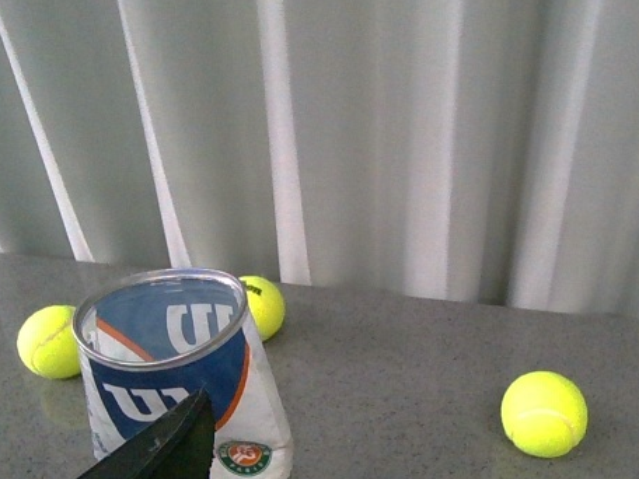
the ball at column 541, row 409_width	6.6 cm.
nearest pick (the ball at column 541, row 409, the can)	The can.
